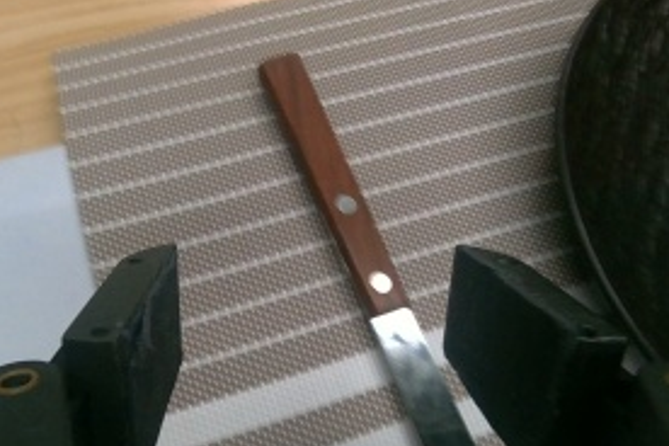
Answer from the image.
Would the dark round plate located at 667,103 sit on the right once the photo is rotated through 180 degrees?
no
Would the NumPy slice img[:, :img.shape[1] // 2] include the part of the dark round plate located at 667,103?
no
